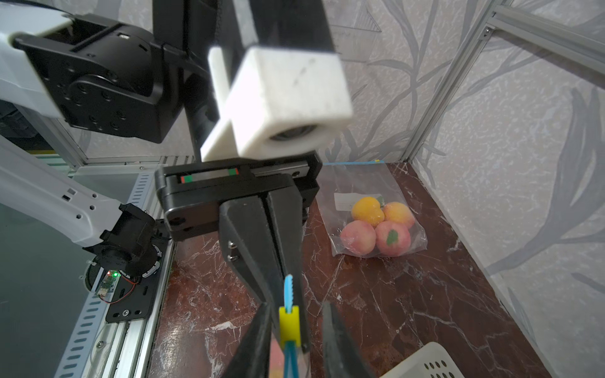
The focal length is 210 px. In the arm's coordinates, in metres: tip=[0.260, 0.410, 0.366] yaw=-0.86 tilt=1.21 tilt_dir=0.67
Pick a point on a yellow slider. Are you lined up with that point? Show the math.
Yellow slider: at (290, 323)
Where the gripper would land, going straight down: (296, 311)
Gap right in the image ≈ -0.003 m
Gap up in the image ≈ -0.007 m
Image right, in the arm's axes = (cos(yaw), sin(yaw)) = (cos(-0.86), sin(-0.86)) = (0.652, -0.758)
Image up, in the arm's axes = (-sin(yaw), cos(yaw)) = (0.758, 0.652)
Move = gap right × image right + gap up × image up = -0.003 × (0.652, -0.758) + (-0.007) × (0.758, 0.652) = (-0.007, -0.002) m
Goal = tip + move = (0.260, 0.410) + (-0.007, -0.002) = (0.253, 0.408) m
Length of the move = √((-0.007)² + (-0.002)²) = 0.007 m
Lined up (within 0.02 m)? 0.007 < 0.02, so yes
